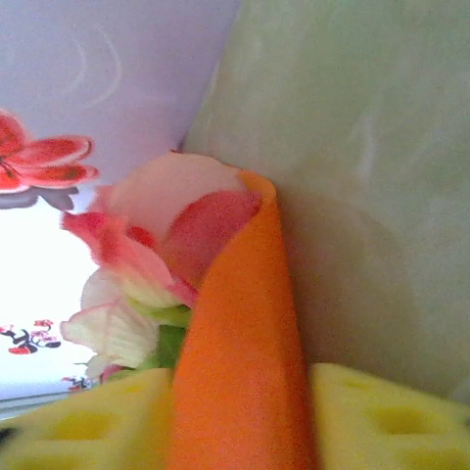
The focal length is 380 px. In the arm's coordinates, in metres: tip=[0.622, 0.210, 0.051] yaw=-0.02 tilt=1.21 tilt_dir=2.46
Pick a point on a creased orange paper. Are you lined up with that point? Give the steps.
Creased orange paper: pixel (243, 418)
Spot straight below the gripper: (245, 384)
Offset right in the image ≈ 0.001 m
Offset up in the image ≈ -0.008 m
Image right, in the arm's axes = (cos(yaw), sin(yaw)) = (cos(-0.02), sin(-0.02)) = (1.000, -0.020)
Image up, in the arm's axes = (-sin(yaw), cos(yaw)) = (0.020, 1.000)
Move = offset right * image right + offset up * image up = 0.001 * (1.000, -0.020) + (-0.008) * (0.020, 1.000) = (0.001, -0.008) m
New position = tip + move = (0.622, 0.210) + (0.001, -0.008) = (0.623, 0.202) m
Length of the move = sqrt(0.001^2 + (-0.008)^2) = 0.008 m
Lined up (within 0.02 m)? 0.008 < 0.02, so yes
